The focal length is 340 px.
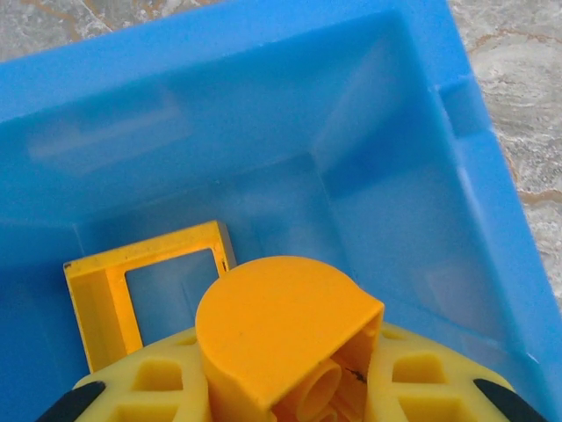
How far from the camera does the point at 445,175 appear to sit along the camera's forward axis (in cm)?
7.6

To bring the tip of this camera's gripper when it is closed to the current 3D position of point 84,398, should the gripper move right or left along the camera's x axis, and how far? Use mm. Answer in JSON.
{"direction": "left", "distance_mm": 35}

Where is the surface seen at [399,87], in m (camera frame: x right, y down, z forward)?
(0.028, -0.030, 0.081)

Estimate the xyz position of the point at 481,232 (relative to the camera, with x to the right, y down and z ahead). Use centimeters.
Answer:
(4.2, 0.4, 7.1)

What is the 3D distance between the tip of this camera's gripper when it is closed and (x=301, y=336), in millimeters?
36

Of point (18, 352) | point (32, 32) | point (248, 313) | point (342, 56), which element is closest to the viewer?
point (248, 313)

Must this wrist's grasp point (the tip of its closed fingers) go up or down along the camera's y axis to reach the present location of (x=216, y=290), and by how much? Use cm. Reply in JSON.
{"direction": "up", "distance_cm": 2.0}

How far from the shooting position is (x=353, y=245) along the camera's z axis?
0.160 m

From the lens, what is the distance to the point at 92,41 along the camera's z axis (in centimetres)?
6.9

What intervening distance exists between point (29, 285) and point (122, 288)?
0.041 meters

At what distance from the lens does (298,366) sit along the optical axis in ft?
0.183

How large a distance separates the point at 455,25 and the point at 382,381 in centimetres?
7.4

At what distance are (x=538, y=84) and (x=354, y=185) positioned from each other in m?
0.148

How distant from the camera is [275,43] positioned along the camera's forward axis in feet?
0.234

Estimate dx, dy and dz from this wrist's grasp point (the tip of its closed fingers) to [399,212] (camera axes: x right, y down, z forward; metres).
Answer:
(0.035, -0.035, 0.011)

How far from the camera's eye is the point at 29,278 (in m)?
0.129

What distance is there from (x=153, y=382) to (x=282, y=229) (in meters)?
0.115

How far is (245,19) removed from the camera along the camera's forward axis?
0.071 m

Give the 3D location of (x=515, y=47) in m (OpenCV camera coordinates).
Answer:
(0.135, -0.095, 0.196)

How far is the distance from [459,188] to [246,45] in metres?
0.054

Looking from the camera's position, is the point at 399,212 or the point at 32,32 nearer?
the point at 399,212

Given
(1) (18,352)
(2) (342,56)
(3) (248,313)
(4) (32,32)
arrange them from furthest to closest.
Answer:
(4) (32,32) > (1) (18,352) > (2) (342,56) > (3) (248,313)

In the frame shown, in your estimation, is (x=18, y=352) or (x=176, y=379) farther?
(x=18, y=352)

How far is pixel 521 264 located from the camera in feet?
0.229

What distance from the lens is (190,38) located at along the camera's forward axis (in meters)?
0.070

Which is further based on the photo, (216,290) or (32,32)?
(32,32)

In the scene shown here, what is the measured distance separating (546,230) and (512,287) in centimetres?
15.7
